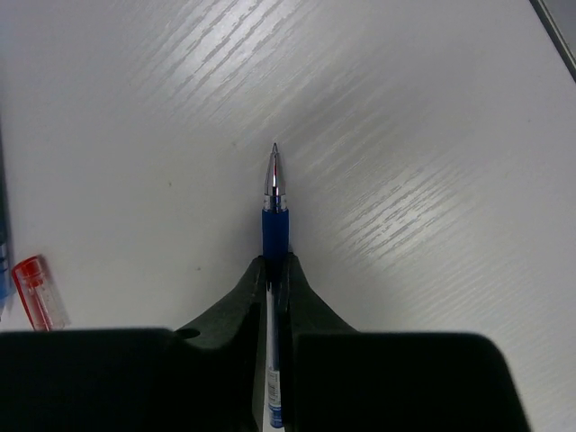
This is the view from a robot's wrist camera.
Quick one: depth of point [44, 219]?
14.5 cm
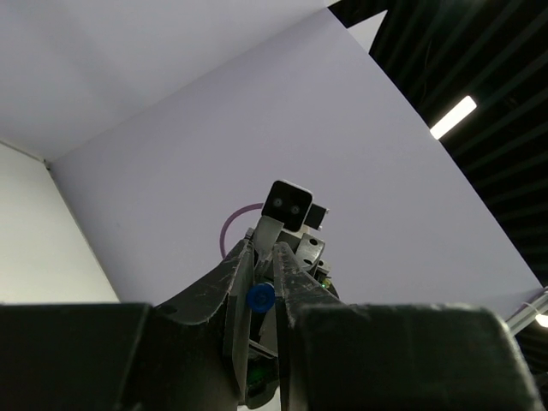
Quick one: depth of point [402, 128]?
92.9 cm
